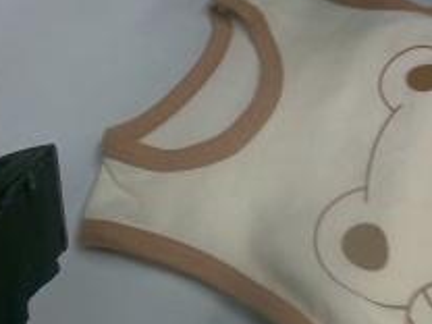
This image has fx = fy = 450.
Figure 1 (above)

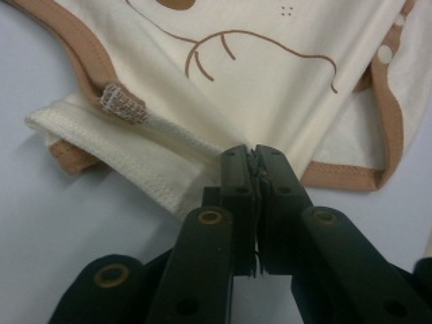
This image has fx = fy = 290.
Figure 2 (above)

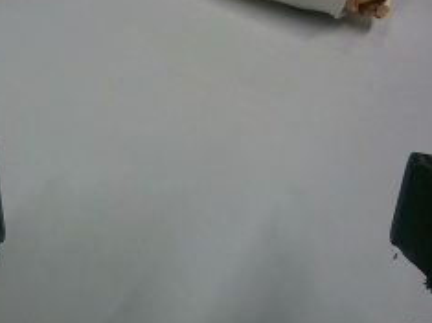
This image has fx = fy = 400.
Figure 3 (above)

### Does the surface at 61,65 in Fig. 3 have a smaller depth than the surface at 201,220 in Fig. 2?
no

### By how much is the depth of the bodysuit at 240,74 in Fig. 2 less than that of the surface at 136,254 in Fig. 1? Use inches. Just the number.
2.9

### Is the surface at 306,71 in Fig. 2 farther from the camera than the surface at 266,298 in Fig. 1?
no

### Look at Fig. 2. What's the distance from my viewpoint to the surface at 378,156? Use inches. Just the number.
4.7

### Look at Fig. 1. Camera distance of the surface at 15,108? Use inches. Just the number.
9.4

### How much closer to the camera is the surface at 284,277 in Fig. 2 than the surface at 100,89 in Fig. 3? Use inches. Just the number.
3.8

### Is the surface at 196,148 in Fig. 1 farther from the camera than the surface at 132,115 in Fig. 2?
yes

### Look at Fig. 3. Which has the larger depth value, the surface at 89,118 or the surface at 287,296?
surface at 89,118

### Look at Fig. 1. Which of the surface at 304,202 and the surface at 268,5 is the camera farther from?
surface at 268,5

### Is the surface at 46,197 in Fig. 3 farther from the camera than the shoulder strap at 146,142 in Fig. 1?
no

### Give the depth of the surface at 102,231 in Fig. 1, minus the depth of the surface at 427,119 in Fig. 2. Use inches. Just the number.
2.7

